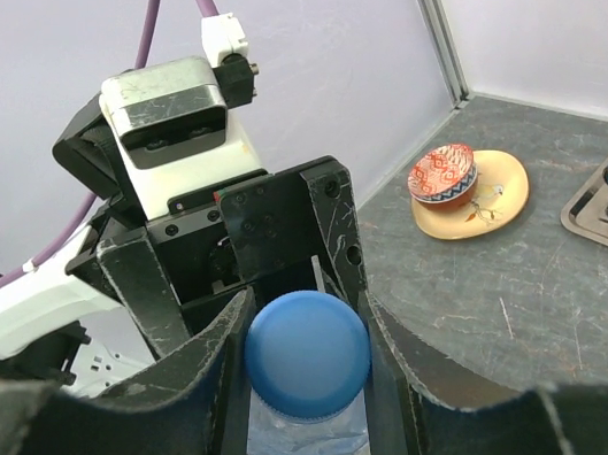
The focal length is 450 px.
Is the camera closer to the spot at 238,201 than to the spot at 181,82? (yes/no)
No
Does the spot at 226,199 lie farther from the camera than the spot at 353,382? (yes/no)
Yes
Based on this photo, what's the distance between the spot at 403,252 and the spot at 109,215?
Close to 0.583 m.
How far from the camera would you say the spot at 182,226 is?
The depth is 0.206 m.
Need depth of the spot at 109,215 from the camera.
Depth: 0.289 m.
